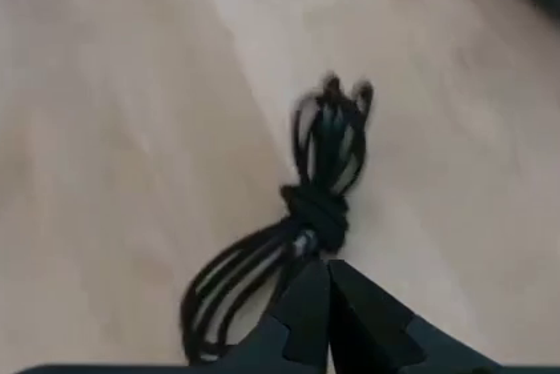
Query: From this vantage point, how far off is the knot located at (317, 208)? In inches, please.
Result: 7.4
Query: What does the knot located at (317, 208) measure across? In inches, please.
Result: 0.8
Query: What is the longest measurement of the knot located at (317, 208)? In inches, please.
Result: 1.2
